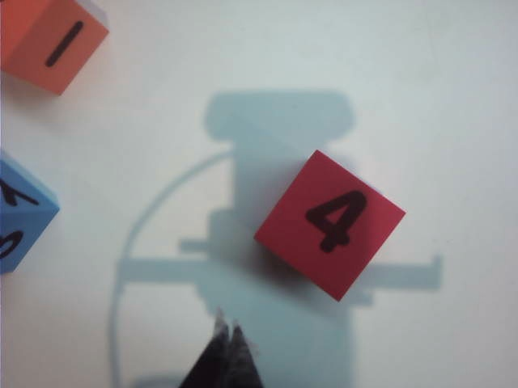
To line the red cube at (329, 222) up vertically with the blue block at (29, 206) in the picture, must the red cube at (329, 222) slide to the right?
No.

Suppose the red cube at (329, 222) is dragged straight away from the blue block at (29, 206). Which way does it move in the camera's view, left or right?
Right.

Pushed sideways the long way to the frame's border, which border does the orange block at (51, 36) hit, left or right?
Right.

